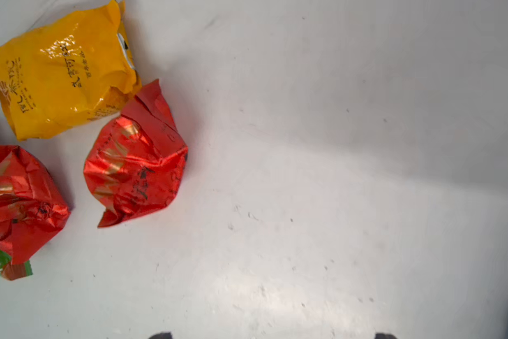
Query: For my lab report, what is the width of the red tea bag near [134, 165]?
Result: That'd be about 6 cm.
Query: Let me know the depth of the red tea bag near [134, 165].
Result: That's 16 cm.
